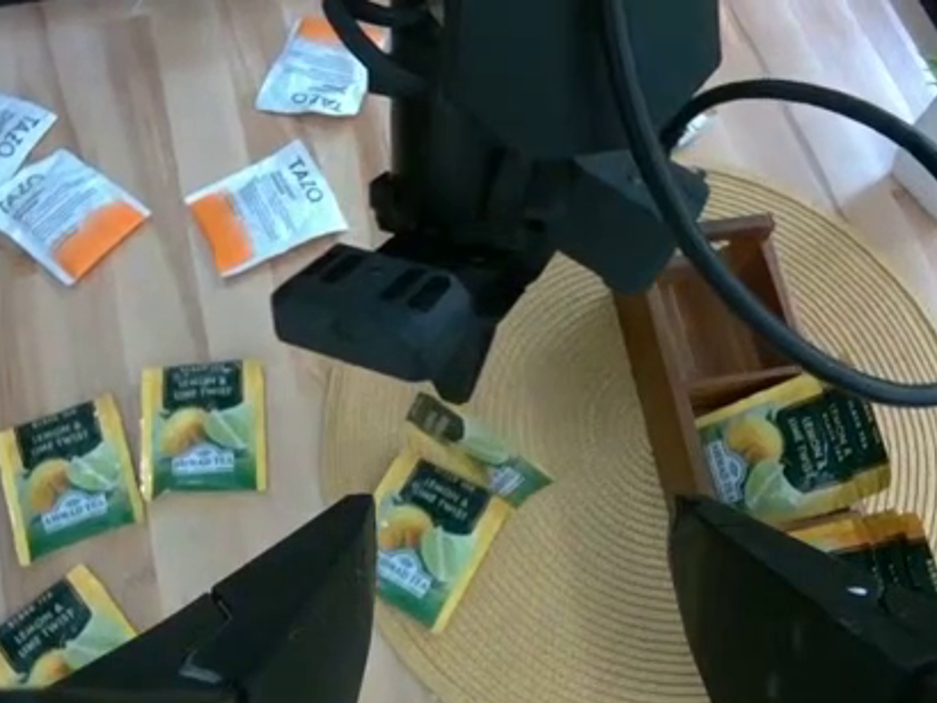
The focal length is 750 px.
Prompt: From the camera's view, to sweep the green-and-yellow tea sachet at (205, 427) away from the gripper, do you sweep to the right?
Response: no

Prompt: Suppose you trimmed away the left half of the picture. Would most of the green-and-yellow tea sachet at (205, 427) remain?
Response: no

